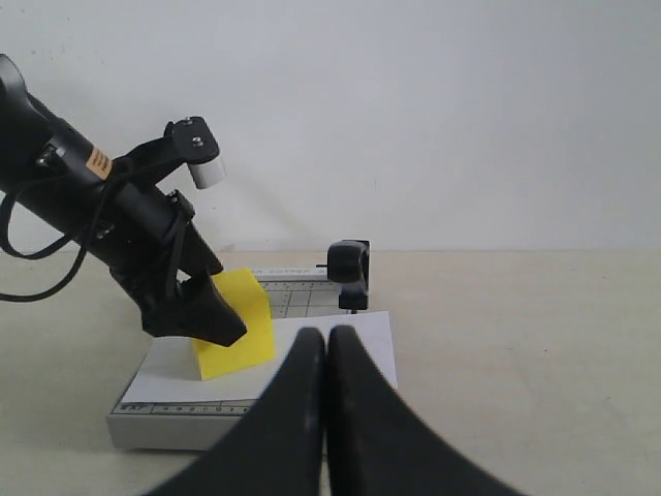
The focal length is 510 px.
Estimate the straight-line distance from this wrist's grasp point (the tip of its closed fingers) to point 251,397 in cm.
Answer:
29.2

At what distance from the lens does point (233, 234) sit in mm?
713

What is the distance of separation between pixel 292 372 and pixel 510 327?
473 millimetres

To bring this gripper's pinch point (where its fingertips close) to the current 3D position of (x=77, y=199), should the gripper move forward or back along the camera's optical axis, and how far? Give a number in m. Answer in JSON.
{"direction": "forward", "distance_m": 0.197}

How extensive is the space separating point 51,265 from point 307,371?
0.731m

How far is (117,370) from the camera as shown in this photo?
490 millimetres

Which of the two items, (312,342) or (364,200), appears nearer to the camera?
(312,342)

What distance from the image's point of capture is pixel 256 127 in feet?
2.118

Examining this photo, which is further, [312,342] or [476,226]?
[476,226]

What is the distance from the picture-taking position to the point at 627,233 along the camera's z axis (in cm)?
65.4

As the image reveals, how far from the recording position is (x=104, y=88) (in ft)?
2.118

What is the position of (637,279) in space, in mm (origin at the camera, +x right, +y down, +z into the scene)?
(357, 61, 594)

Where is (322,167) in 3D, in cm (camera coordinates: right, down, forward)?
(-0.8, -7.6, 65.9)

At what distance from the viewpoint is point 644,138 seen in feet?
1.986

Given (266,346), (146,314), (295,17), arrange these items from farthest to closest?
(295,17) → (266,346) → (146,314)

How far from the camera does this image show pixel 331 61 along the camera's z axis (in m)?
0.603

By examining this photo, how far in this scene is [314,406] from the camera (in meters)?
0.083

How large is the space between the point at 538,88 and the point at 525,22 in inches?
2.97

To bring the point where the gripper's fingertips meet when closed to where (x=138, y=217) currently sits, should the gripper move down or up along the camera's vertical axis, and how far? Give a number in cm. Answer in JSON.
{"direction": "up", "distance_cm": 3.8}

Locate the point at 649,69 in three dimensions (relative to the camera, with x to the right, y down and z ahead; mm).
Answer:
(357, -175, 574)

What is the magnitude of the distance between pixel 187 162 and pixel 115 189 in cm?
4.9

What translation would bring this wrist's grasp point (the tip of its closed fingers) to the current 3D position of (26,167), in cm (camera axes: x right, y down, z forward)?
(-17.5, -6.6, 17.8)

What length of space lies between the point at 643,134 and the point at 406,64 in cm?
29.1

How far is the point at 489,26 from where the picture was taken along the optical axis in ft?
1.874

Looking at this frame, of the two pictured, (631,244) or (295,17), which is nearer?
(295,17)

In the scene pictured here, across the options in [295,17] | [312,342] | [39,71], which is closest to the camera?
[312,342]

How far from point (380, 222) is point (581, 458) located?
375 mm
